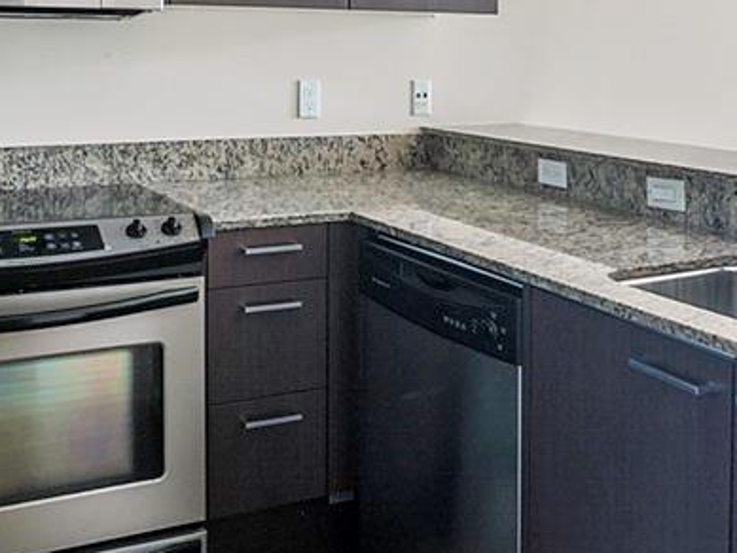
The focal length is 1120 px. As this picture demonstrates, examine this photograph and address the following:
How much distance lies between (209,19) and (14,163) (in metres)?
0.67

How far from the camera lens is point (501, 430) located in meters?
2.08

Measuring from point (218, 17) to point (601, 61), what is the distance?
1.44 m

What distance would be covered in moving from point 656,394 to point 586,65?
7.72 ft

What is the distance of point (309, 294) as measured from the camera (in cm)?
259

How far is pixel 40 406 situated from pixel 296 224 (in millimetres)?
697

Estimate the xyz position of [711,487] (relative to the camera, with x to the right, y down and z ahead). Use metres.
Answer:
(0.49, 0.30, 1.59)

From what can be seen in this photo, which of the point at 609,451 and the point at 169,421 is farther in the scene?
the point at 169,421

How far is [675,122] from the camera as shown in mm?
4084

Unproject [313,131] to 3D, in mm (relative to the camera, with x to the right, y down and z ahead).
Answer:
(-162, -429, 3294)

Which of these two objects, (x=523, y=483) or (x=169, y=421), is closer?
(x=523, y=483)

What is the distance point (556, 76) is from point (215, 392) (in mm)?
1840

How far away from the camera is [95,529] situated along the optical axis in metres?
2.33

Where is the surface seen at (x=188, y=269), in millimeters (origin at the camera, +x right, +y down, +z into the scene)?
(-385, -15, 2381)

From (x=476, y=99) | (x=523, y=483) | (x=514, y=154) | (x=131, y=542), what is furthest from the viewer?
(x=476, y=99)

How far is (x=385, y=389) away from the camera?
2504 mm

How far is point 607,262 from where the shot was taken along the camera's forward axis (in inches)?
81.8

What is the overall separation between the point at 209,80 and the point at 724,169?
1451mm

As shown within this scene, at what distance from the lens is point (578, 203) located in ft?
9.08

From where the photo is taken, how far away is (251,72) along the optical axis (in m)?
3.17

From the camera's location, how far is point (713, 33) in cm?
415

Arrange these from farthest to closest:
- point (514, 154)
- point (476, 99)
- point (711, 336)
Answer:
point (476, 99) > point (514, 154) > point (711, 336)
